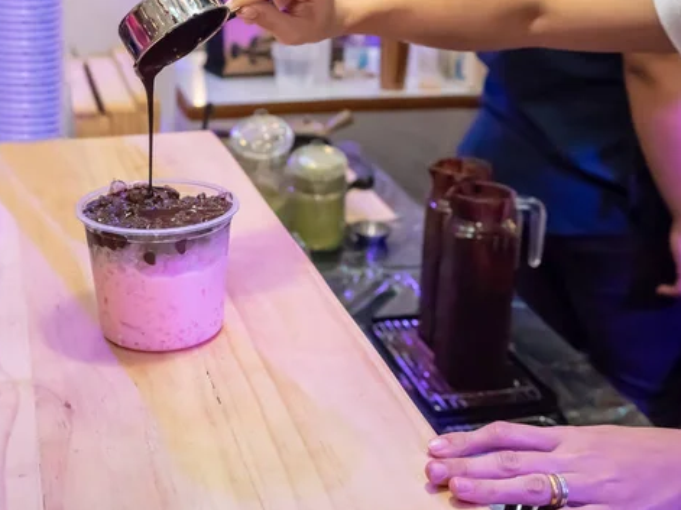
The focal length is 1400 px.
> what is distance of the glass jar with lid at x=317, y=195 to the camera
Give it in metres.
1.754m
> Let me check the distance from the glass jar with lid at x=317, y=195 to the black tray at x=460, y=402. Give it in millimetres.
442mm
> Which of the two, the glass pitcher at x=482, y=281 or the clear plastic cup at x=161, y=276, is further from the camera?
the glass pitcher
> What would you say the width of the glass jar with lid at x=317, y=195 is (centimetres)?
7.3cm
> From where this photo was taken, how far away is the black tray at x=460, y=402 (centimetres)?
140.4cm
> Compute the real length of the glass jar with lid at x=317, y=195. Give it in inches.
5.3in
